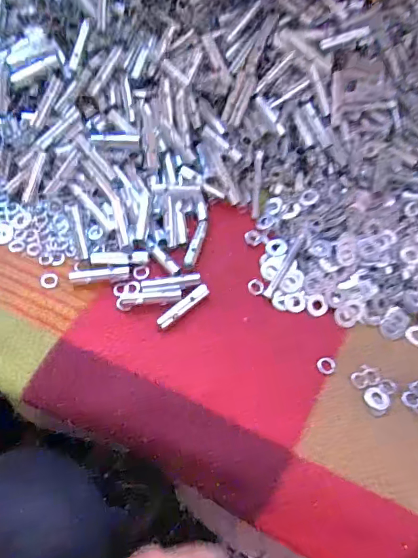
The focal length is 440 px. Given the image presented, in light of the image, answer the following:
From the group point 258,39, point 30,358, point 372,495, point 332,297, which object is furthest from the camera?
point 258,39

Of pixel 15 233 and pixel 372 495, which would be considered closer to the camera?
pixel 372 495

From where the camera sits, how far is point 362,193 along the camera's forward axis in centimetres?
36.2

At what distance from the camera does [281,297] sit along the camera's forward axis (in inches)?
13.49

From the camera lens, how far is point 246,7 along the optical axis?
0.384 metres

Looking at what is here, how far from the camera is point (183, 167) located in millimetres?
378

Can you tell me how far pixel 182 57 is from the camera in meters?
0.388

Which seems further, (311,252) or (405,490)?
(311,252)

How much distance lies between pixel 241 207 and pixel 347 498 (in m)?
0.230

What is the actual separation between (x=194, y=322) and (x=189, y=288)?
26 mm

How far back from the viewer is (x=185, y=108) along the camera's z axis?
0.403 m

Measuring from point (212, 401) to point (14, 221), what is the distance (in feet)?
0.711

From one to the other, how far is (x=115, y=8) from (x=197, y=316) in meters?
0.270

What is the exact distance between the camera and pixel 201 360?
0.312 m

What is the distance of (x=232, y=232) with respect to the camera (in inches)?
14.39

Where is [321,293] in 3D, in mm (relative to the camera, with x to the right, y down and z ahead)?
(87, 11, 342)

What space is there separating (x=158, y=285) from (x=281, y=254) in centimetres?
10.2

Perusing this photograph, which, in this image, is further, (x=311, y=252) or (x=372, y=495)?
(x=311, y=252)

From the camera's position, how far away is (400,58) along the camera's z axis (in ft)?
1.402

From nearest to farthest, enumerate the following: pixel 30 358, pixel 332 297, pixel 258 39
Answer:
pixel 30 358 < pixel 332 297 < pixel 258 39

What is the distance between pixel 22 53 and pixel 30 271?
6.99 inches

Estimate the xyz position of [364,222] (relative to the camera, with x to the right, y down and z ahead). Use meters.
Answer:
(0.123, -0.045, 0.353)

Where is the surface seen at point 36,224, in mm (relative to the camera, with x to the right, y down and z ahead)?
(-141, -44, 362)
